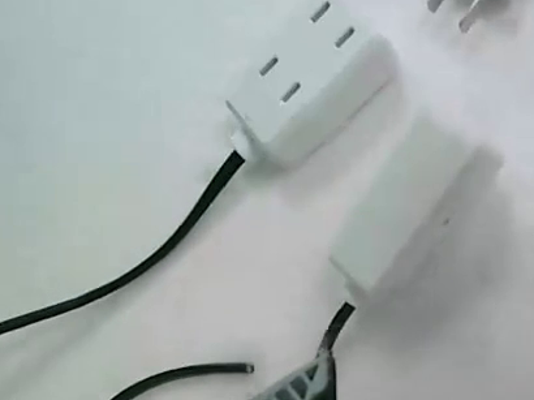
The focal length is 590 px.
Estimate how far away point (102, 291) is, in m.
0.188
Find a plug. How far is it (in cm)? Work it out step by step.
Position in the image: (324, 65)
Endpoints: (237, 150), (363, 24)
Size in pixels = sqrt((363 - 237)^2 + (150 - 24)^2) = 178 px
Real size ≈ 5.0 cm
Distance = focal length * real size / size in pixels = 590 * 5.0 / 178 = 16.6 cm
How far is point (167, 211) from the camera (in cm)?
18.9
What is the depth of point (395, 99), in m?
0.165
